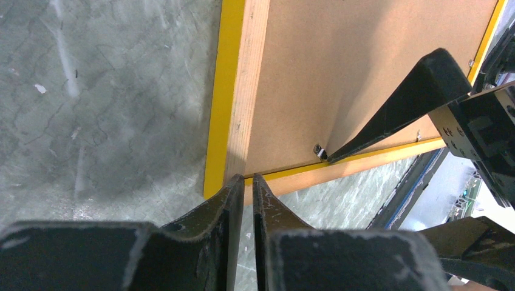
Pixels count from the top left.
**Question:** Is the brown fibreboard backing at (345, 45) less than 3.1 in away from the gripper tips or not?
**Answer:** No.

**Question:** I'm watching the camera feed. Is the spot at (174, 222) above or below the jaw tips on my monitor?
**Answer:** Below.

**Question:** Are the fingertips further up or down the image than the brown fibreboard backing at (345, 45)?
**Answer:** Down.

